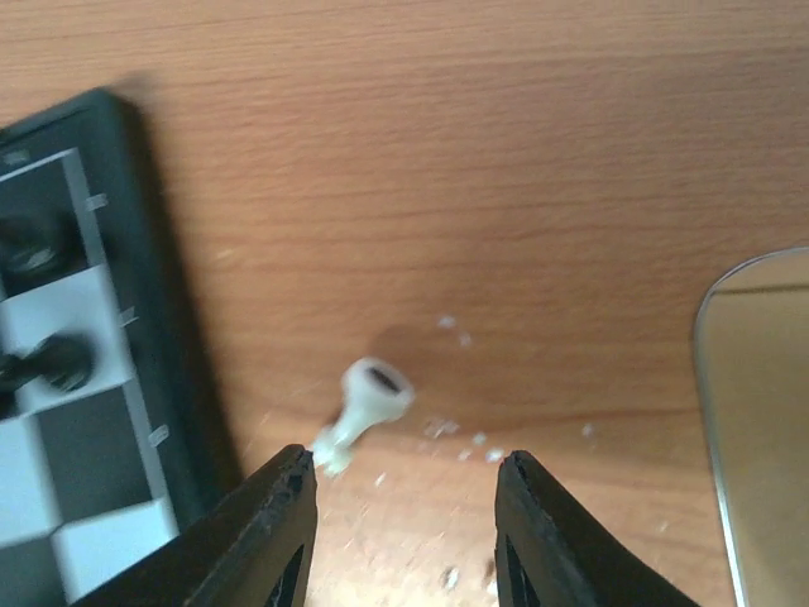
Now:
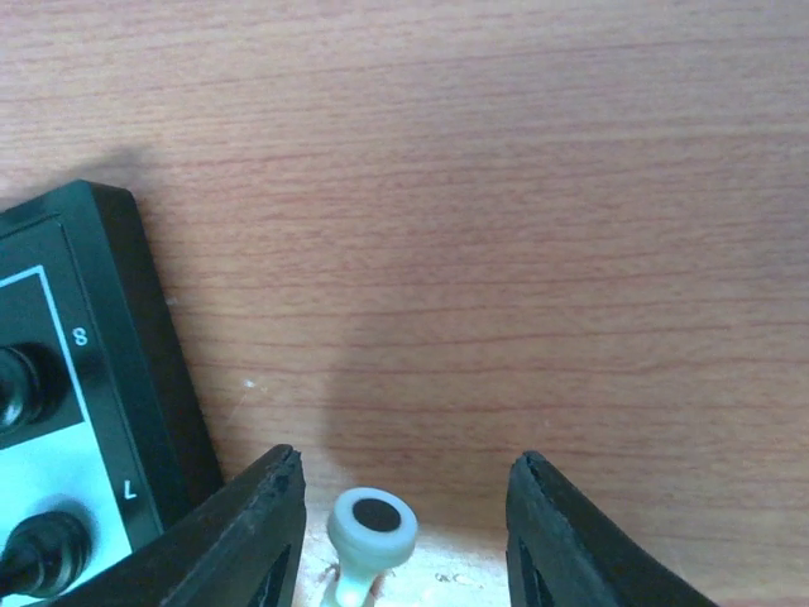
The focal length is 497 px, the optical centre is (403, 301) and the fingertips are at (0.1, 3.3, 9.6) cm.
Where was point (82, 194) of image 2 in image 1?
[101, 98]
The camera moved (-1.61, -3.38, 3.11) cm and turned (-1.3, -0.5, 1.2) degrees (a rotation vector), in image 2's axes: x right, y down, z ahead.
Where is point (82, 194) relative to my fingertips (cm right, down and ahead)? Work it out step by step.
In image 1: (101, 98)
Lens distortion: small
Without the rotation = (101, 98) rotated by (1.3, 0.5, -1.2) degrees = (100, 92)
Disparity in y = 92 - 194 = -102 px
Pixels from centre = 92 - 301 = -209 px
Depth = (focal length * move down - pixels from centre * move ahead) / disparity = (497 * (-3.38) - (-209) * 3.11) / (-102) = (-1679.86 - (-649.99)) / (-102) = -1029.87 / (-102) = 10.1 cm
Right of the camera = (x - centre x) * depth / focal length = (82 - 403) * 10.1 / 497 = -6.5 cm
Down from the camera = (y - centre y) * depth / focal length = (194 - 301) * 10.1 / 497 = -2.2 cm
Offset = (right, down, depth) - fingertips = (-6.5, -2.2, 10.1) - (0.1, 3.3, 9.6) = (-6.6, -5.5, 0.5) cm
If I closed now, would that point be between the fingertips? no
